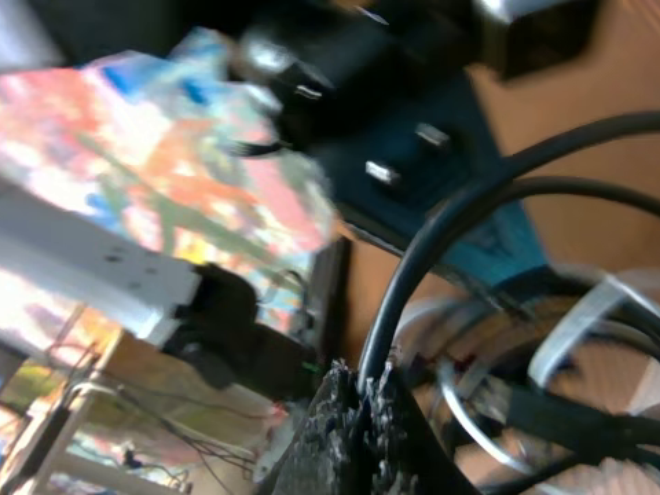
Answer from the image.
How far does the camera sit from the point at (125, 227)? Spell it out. One hundred twenty-one centimetres
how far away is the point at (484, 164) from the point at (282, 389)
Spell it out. Thirty-four centimetres
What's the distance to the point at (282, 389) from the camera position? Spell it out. Forty-three centimetres
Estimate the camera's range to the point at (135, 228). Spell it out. One hundred twenty-one centimetres
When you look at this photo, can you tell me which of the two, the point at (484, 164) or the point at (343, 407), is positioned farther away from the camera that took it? The point at (484, 164)
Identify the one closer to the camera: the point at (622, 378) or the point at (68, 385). The point at (622, 378)
